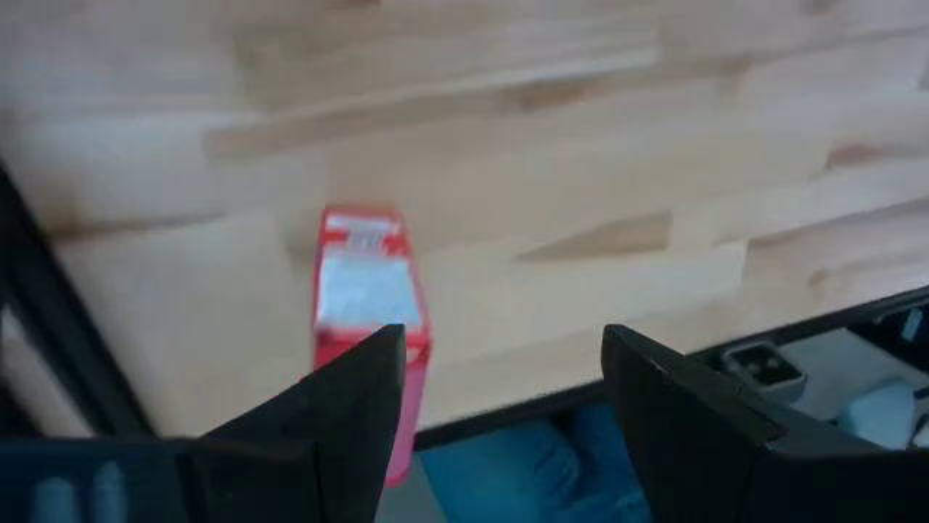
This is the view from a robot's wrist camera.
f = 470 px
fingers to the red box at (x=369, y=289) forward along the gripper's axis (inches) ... 2.9
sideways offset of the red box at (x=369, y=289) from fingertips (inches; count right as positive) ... -1.9
